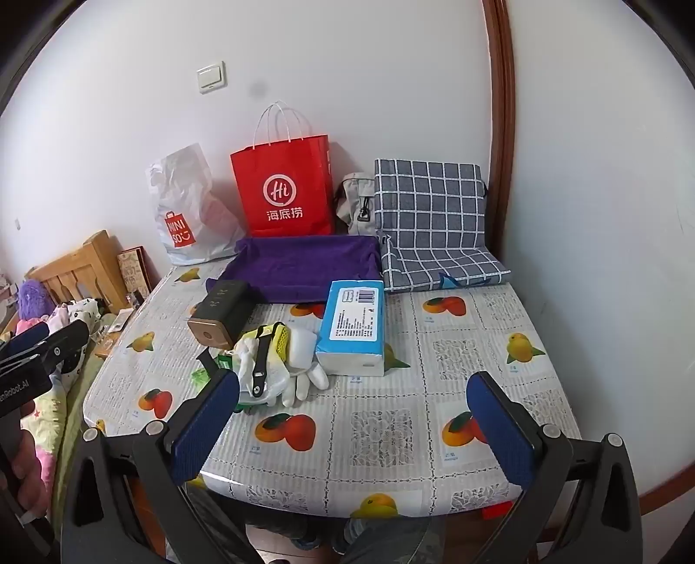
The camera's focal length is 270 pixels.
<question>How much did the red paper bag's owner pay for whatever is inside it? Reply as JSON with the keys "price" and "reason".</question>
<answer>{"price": null, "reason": "I can't tell from the photo what was paid for the bag's contents."}</answer>
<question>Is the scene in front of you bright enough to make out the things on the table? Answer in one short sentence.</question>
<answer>Yes, the scene is well lit and the things on the table are easy to make out.</answer>
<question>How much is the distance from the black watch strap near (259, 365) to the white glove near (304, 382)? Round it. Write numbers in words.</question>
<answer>Seven centimetres</answer>
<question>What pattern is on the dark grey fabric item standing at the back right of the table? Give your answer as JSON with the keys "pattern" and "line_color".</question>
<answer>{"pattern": "grid check", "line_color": "white"}</answer>
